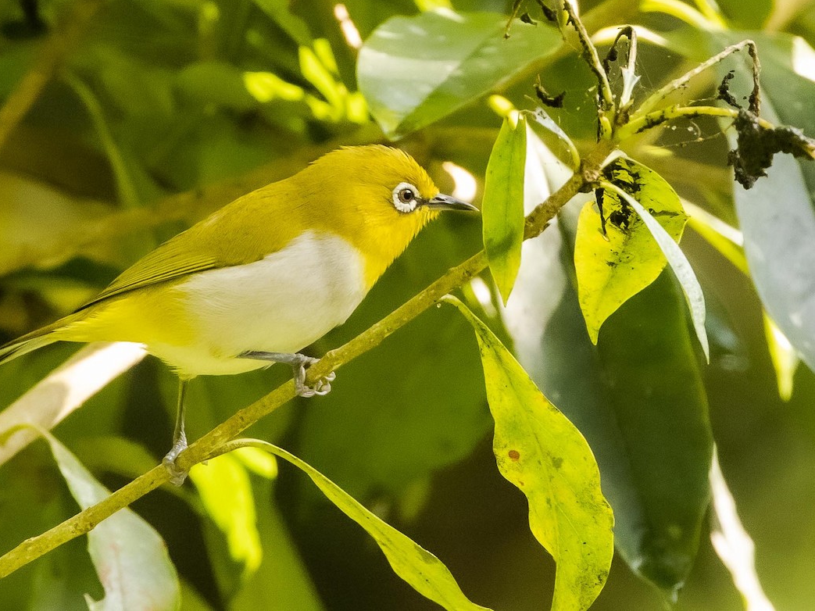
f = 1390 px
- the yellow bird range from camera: 11.2 inches
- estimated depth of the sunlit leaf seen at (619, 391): 11.1 inches
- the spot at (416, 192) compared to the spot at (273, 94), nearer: the spot at (416, 192)
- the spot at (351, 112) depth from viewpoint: 14.4 inches
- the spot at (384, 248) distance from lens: 11.7 inches
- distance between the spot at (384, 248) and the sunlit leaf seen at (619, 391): 2.3 inches
